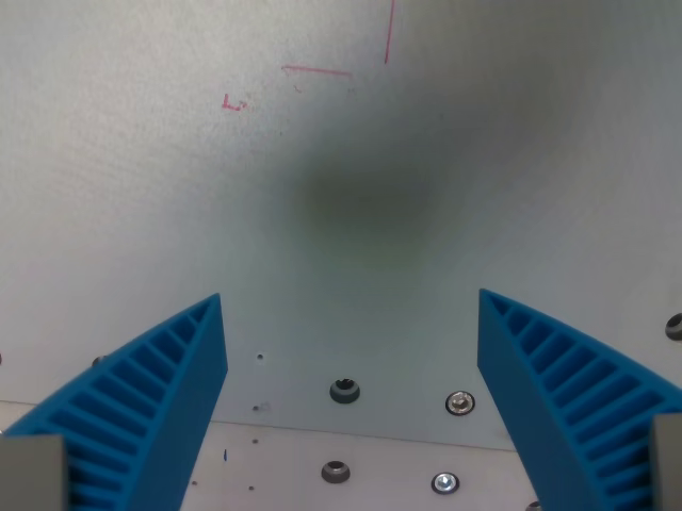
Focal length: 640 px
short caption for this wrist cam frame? Open blue gripper over a bare surface
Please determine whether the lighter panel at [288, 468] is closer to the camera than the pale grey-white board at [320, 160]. no
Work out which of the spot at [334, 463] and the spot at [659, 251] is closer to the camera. the spot at [659, 251]
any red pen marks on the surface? Yes, there are a few thin red marks near the top.
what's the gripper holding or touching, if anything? nothing
